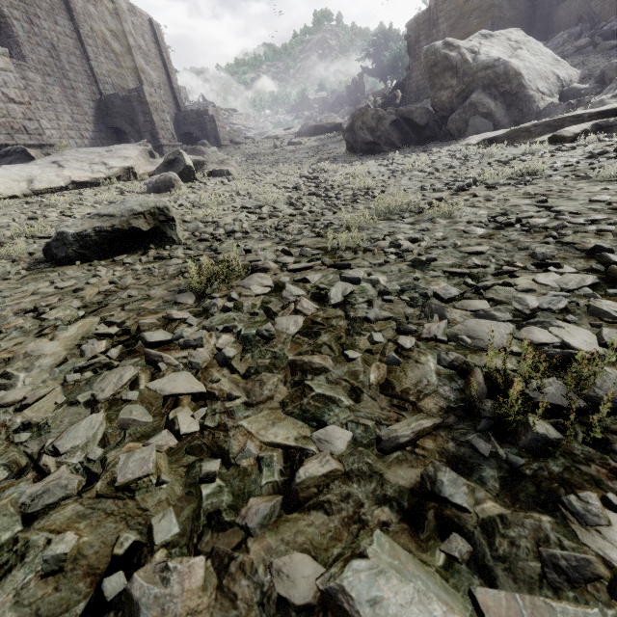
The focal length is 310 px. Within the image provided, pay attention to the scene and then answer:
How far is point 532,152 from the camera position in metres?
6.05

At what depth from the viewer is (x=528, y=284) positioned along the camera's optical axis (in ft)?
5.10

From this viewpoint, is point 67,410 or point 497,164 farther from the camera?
point 497,164

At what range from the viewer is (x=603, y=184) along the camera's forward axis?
3086mm

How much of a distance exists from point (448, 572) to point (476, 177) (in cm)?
551

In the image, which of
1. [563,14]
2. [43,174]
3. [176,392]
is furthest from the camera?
[563,14]

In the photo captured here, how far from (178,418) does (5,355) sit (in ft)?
3.97

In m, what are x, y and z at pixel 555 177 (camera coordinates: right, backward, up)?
(2.98, -3.72, 1.58)

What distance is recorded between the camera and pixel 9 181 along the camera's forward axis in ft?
22.5

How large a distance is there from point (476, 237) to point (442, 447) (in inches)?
75.9

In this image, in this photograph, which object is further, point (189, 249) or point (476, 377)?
point (189, 249)

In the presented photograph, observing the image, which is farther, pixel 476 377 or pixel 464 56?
pixel 464 56

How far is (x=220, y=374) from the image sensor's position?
4.06 ft

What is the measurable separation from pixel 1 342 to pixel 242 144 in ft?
106

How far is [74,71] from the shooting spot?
1727 cm

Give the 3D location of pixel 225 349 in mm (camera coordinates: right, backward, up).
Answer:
(-354, -1309, -174)

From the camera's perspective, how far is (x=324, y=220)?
344 centimetres

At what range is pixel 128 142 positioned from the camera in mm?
20672

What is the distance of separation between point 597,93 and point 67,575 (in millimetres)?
16090

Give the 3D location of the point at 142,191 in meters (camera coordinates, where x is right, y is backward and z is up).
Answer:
(-4.00, -7.41, 2.82)

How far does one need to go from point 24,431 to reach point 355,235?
2.16 metres

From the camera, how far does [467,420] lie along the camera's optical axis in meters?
0.90

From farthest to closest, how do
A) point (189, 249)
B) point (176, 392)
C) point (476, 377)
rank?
1. point (189, 249)
2. point (176, 392)
3. point (476, 377)
